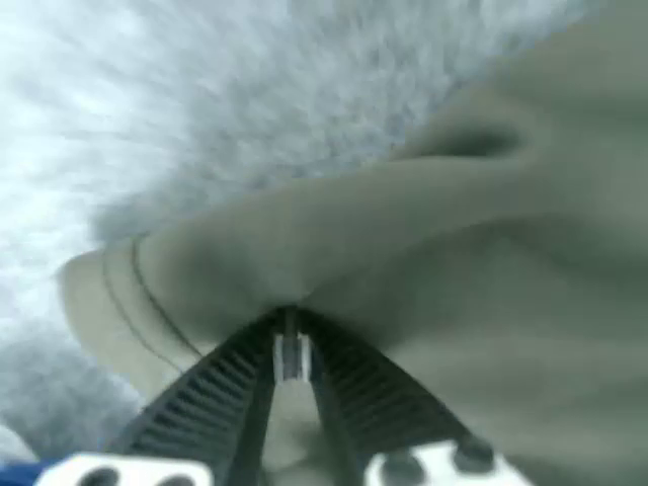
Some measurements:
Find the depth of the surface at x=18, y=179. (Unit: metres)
Close to 0.118 metres.
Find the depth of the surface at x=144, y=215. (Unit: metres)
Close to 0.119 metres.
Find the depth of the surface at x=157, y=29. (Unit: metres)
Close to 0.106 metres.
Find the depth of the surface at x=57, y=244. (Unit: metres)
Close to 0.123 metres.
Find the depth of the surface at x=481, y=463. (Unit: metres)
Close to 0.074 metres.
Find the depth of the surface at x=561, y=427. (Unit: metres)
Close to 0.132 metres.
